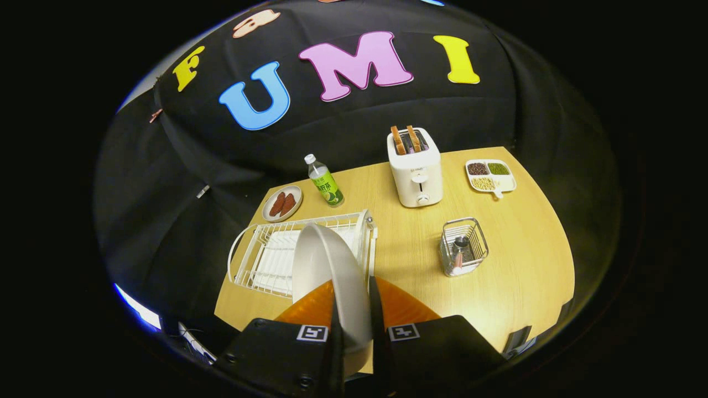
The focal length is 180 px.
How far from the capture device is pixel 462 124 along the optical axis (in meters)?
0.619

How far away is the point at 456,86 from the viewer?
0.482 meters

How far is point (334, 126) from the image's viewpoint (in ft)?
2.091

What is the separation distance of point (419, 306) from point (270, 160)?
0.858 meters

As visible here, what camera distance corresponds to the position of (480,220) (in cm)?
39.2

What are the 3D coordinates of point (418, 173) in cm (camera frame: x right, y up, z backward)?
(13.7, 8.5, -39.3)

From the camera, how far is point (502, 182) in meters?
0.424

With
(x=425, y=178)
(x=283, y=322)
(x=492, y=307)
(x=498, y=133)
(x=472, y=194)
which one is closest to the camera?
(x=283, y=322)

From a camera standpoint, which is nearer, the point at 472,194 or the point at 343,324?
the point at 343,324

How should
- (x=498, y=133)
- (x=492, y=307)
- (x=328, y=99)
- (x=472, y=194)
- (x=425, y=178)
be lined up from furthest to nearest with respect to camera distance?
(x=498, y=133) > (x=328, y=99) > (x=472, y=194) > (x=425, y=178) > (x=492, y=307)

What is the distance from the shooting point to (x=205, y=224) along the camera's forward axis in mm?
746

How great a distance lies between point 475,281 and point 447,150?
2.185ft

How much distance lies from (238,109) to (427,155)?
2.456 feet

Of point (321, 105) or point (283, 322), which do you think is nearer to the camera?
point (283, 322)

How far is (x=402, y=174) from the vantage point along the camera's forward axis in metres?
0.405

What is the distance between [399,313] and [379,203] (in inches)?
18.77

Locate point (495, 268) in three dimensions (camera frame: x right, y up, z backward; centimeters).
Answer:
(29.9, -15.6, -28.8)

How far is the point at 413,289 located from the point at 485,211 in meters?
0.303

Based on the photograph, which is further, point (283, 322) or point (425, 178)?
point (425, 178)

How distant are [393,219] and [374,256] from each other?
5.40 inches

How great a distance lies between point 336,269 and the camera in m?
0.110

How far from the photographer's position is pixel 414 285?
0.336 m

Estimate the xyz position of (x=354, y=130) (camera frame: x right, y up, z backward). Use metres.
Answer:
(-0.018, 0.340, -0.655)
